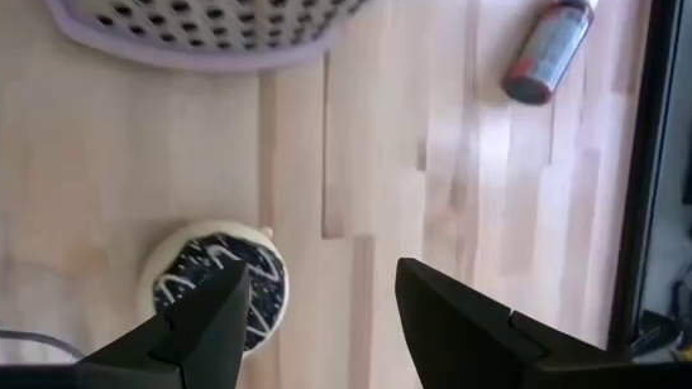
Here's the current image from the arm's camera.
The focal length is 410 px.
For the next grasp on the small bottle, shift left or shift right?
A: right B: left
A
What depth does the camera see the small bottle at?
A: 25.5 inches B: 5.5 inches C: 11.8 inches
C
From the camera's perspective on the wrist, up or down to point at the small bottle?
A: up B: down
A
